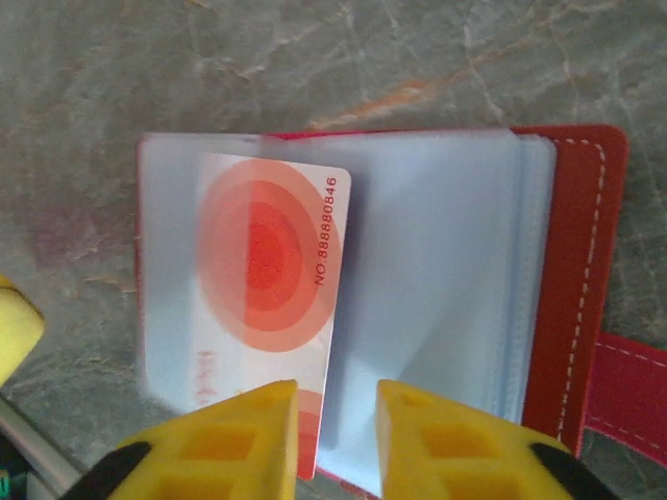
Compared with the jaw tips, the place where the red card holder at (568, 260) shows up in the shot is higher.
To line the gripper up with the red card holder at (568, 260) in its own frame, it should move 4.7 centimeters right and 3.3 centimeters up.
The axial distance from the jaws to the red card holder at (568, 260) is 0.5 centimeters.
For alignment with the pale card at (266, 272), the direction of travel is left.
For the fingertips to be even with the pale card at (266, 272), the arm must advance 2.7 centimeters.
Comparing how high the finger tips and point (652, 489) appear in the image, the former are higher.
